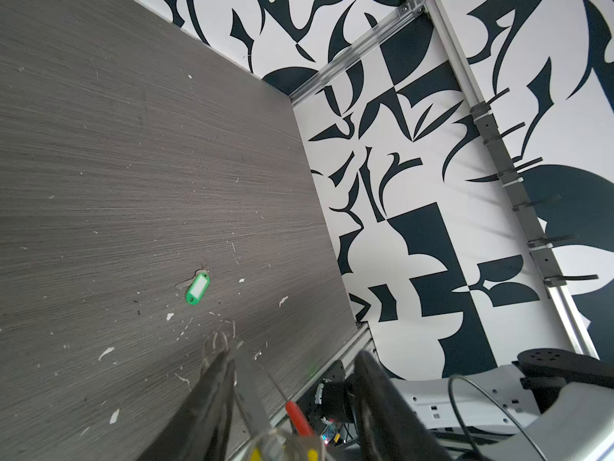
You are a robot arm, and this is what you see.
The green key located at (x=198, y=288) lies to the gripper's left.
Ignoring sideways offset, the green key located at (x=198, y=288) is ahead of the fingertips along the approach axis by 9 inches.
